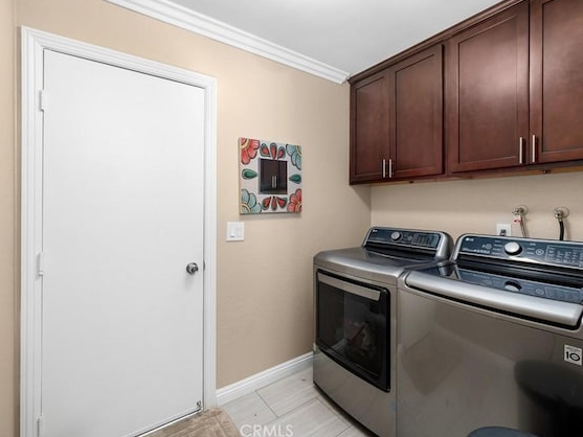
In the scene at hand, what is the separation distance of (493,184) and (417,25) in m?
1.14

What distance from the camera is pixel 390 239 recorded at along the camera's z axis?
216cm

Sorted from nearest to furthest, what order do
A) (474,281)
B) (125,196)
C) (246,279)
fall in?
(474,281), (125,196), (246,279)

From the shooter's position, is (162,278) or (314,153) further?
(314,153)

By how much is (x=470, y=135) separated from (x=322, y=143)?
1.07 meters

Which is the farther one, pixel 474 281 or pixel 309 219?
pixel 309 219

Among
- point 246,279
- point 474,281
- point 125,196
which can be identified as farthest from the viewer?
point 246,279

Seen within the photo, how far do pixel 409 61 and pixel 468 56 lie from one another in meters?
0.42

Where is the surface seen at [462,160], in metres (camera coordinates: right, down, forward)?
(1.05, -0.36, 1.74)

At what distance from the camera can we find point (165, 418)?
1713mm

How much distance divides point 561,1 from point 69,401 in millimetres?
3110

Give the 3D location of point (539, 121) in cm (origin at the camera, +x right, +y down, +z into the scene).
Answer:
(126, -49, 142)

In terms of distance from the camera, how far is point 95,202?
1474mm

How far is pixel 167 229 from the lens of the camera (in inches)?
66.6

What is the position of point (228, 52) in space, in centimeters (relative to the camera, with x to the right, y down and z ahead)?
(-42, -111, 190)

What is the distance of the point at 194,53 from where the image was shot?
1768mm

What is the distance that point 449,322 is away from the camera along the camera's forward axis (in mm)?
1229

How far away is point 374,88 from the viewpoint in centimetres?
230

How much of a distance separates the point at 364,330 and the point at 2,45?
7.13ft

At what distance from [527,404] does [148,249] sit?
72.9 inches

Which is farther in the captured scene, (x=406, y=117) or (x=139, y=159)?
(x=406, y=117)

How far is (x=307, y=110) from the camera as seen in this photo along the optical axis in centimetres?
228

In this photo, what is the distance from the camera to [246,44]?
76.4 inches
